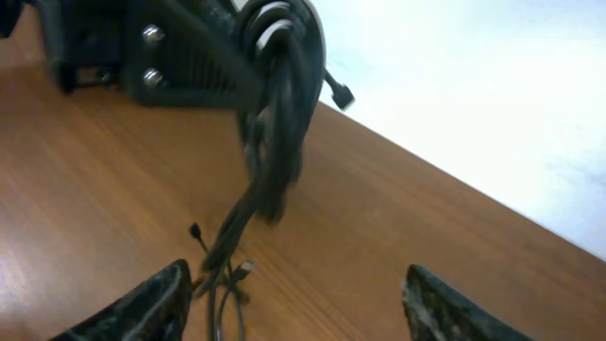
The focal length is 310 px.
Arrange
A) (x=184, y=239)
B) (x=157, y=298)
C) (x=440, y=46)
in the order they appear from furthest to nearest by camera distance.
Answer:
(x=440, y=46) → (x=184, y=239) → (x=157, y=298)

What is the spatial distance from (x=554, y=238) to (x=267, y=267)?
527mm

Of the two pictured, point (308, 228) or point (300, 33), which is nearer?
point (300, 33)

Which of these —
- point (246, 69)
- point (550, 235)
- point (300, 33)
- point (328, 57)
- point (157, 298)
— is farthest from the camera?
point (328, 57)

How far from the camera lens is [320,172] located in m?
0.620

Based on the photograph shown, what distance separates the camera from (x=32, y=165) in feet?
1.866

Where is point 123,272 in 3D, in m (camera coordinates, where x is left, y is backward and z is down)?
(0.262, -0.451, 0.153)

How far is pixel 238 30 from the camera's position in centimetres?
14.4

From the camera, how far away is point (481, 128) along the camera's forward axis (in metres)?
0.558

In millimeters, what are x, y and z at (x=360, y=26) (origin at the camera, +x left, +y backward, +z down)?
(-119, -610, -283)

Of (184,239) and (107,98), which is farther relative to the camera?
(107,98)

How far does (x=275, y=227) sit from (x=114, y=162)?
0.344 meters

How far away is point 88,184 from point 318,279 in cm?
44.3

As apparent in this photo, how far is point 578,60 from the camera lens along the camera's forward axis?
42.5 centimetres

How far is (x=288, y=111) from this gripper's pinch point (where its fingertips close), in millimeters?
57

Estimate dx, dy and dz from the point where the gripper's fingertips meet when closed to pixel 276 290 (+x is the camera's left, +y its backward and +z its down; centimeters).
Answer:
(3.6, -35.8, 14.4)

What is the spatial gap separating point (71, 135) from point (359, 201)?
23.60 inches

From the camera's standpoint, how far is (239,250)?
0.491 metres

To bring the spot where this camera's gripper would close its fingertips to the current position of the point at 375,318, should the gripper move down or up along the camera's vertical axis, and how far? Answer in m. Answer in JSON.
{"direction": "down", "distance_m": 0.180}

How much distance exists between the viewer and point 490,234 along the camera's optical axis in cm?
55.5

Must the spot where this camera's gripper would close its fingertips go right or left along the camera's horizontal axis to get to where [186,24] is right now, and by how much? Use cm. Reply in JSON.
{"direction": "left", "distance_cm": 5.1}

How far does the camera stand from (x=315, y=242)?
51.3 cm

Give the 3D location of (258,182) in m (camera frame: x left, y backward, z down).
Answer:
(0.016, -0.120, 0.005)

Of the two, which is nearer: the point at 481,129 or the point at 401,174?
the point at 481,129

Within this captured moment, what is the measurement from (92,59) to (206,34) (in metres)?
0.062

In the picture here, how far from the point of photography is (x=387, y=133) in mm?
700

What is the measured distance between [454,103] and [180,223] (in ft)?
1.748
